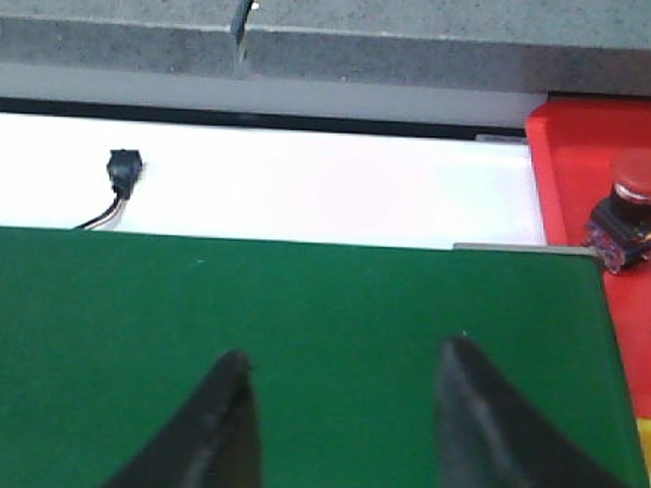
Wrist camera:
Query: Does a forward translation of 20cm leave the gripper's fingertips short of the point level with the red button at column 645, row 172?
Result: yes
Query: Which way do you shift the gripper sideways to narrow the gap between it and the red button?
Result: right
